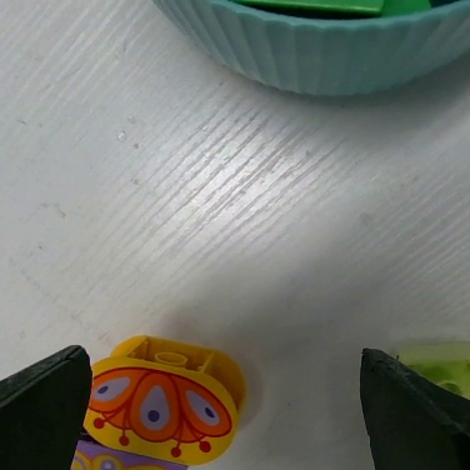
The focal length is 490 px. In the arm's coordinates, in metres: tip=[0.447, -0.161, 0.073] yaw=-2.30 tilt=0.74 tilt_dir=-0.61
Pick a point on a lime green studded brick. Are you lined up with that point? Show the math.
Lime green studded brick: at (449, 373)
Where the gripper would land, going straight down: (244, 323)
Offset right in the picture: about 0.079 m
Offset up in the picture: about -0.013 m
Picture right, in the arm's axes = (cos(yaw), sin(yaw)) = (cos(-2.30), sin(-2.30)) = (-0.666, -0.746)
Picture up, in the arm's axes = (-sin(yaw), cos(yaw)) = (0.746, -0.666)
Move = offset right * picture right + offset up * picture up = 0.079 * (-0.666, -0.746) + (-0.013) * (0.746, -0.666) = (-0.062, -0.050) m
Target = tip + move = (0.447, -0.161) + (-0.062, -0.050) = (0.385, -0.211) m
Distance to move = sqrt((-0.062)^2 + (-0.050)^2) = 0.080 m
Lined up (within 0.02 m)? 0.080 >= 0.02, so no
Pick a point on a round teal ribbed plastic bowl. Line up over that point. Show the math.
Round teal ribbed plastic bowl: at (350, 56)
Where the gripper would land, going straight down: (244, 323)
Offset right in the picture: about 0.034 m
Offset up in the picture: about 0.077 m
Picture right, in the arm's axes = (cos(yaw), sin(yaw)) = (cos(-2.30), sin(-2.30)) = (-0.666, -0.746)
Picture up, in the arm's axes = (-sin(yaw), cos(yaw)) = (0.746, -0.666)
Move = offset right * picture right + offset up * picture up = 0.034 * (-0.666, -0.746) + 0.077 * (0.746, -0.666) = (0.035, -0.077) m
Target = tip + move = (0.447, -0.161) + (0.035, -0.077) = (0.482, -0.238) m
Distance to move = sqrt(0.035^2 + (-0.077)^2) = 0.085 m
Lined up to begin with (within 0.02 m)? 0.085 >= 0.02, so no
